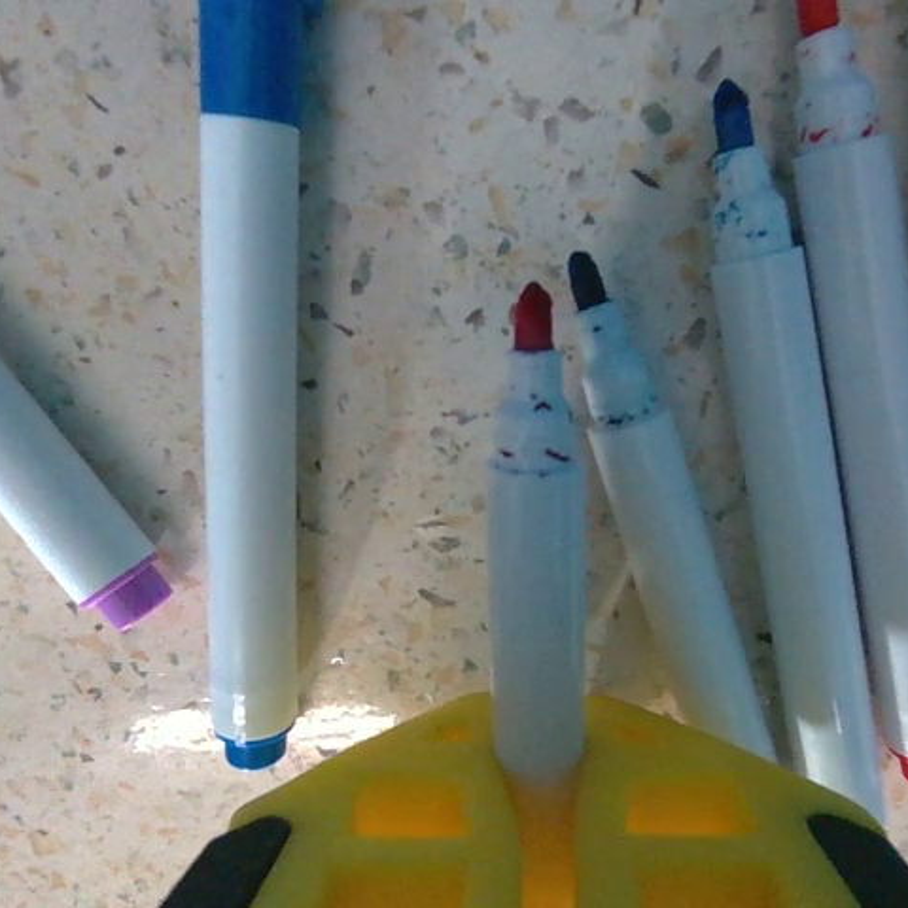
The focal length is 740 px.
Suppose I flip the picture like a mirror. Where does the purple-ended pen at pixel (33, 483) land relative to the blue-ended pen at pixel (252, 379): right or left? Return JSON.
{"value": "right"}
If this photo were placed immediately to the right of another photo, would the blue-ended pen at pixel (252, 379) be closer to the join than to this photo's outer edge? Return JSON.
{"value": "yes"}
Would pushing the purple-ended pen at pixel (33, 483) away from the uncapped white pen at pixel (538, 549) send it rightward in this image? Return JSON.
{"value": "no"}
